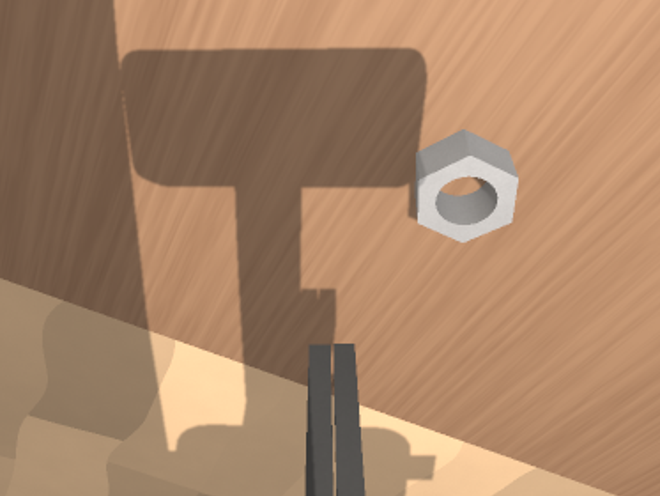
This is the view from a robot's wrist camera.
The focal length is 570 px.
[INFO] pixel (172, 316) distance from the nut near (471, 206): 0.117 m
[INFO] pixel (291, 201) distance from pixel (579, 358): 0.123 m
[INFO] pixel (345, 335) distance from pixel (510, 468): 0.113 m
